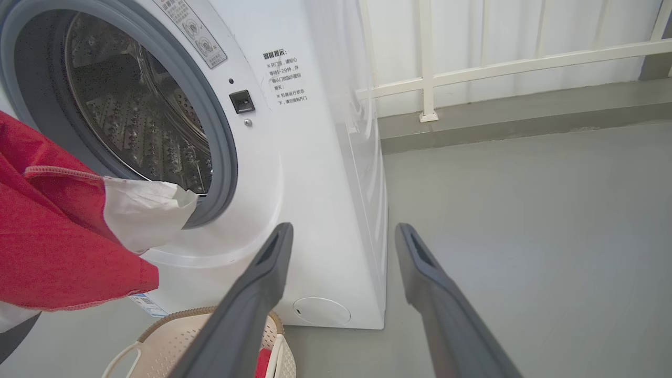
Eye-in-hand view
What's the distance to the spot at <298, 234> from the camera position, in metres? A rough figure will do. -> It's roughly 0.34 metres from the lens.
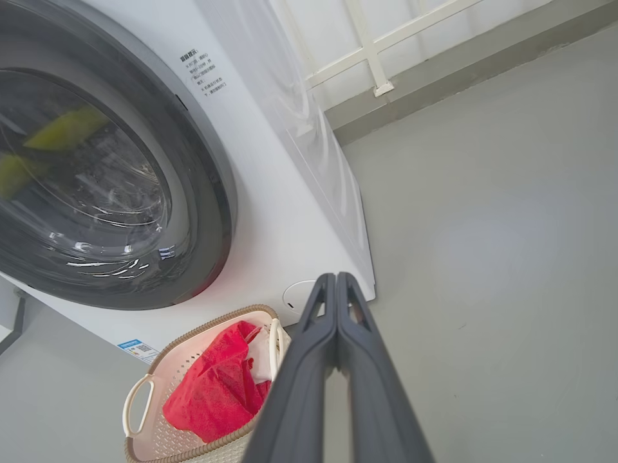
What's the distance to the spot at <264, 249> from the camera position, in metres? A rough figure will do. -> It's roughly 0.49 metres from the lens.
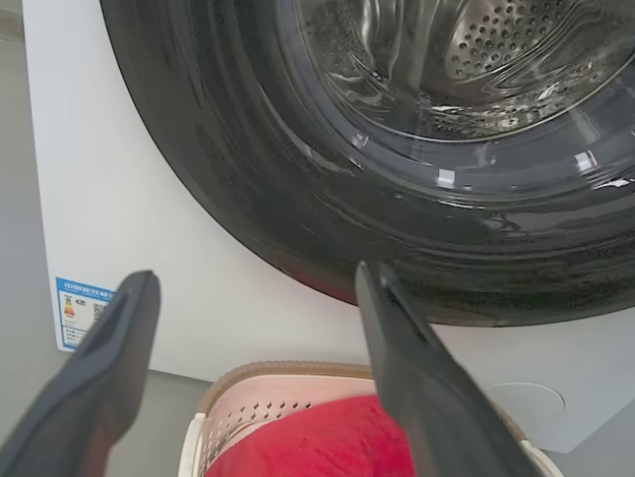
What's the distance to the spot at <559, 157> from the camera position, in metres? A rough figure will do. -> It's roughly 0.36 metres from the lens.
